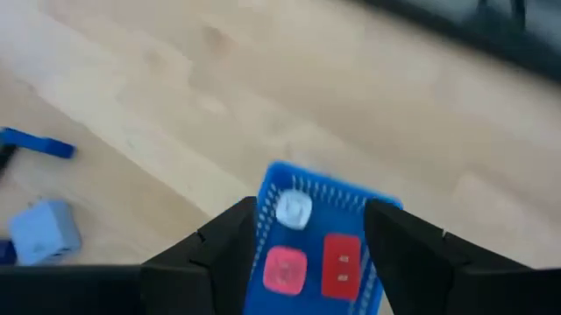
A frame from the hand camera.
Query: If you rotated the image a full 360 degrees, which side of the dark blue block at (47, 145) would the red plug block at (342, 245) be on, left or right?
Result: right
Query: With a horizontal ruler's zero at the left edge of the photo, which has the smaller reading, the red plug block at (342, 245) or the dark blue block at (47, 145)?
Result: the dark blue block
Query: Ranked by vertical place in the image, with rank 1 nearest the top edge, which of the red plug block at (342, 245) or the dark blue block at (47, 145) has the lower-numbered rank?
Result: the dark blue block
